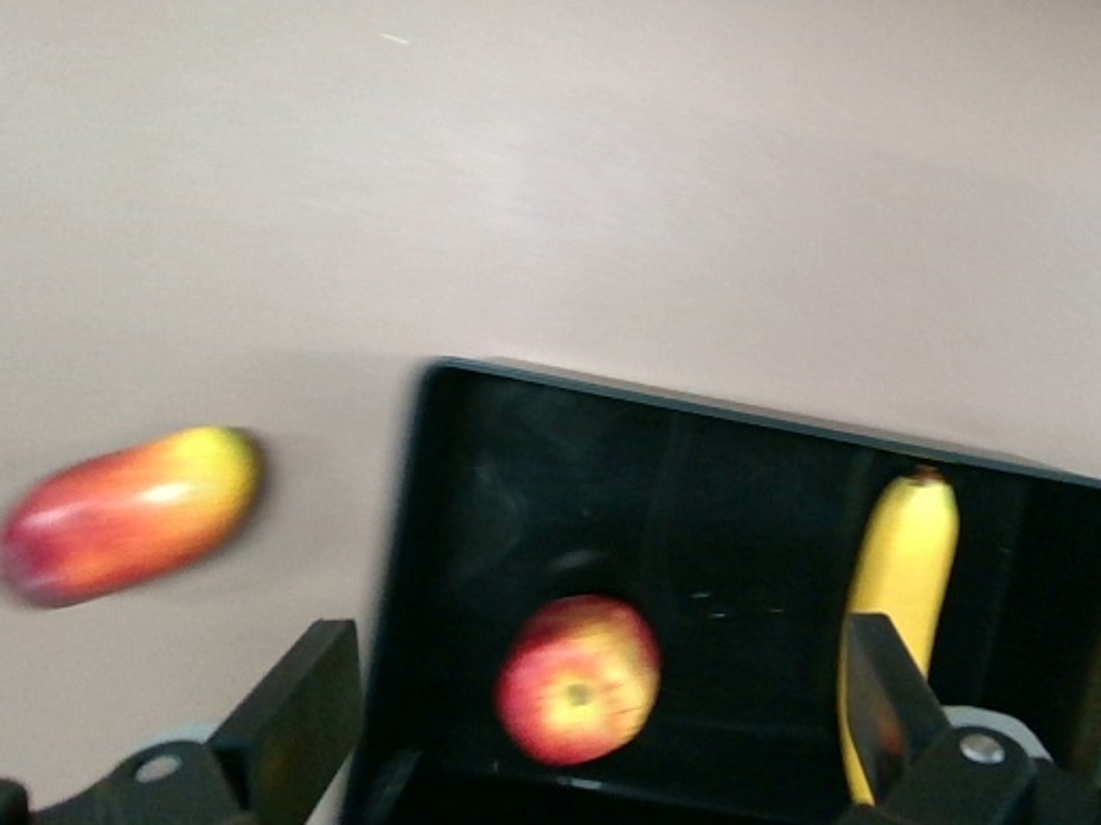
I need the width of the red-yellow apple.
7.1 centimetres
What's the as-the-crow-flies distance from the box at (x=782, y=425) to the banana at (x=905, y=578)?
10.4 centimetres
